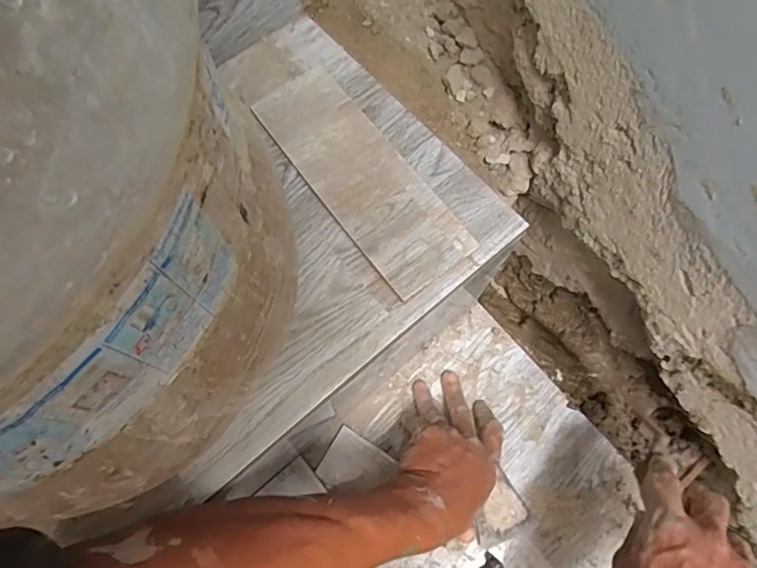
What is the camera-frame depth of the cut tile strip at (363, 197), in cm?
37.5
